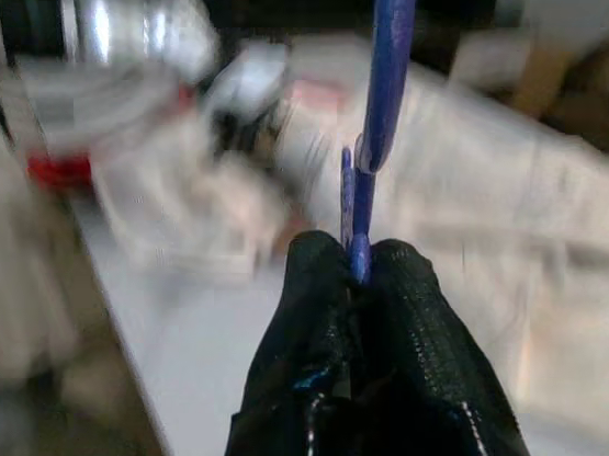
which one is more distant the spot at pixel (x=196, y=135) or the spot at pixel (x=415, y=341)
spot at pixel (x=196, y=135)

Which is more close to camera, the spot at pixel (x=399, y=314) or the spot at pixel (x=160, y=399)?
spot at pixel (x=399, y=314)

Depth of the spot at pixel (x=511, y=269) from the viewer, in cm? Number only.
39.9

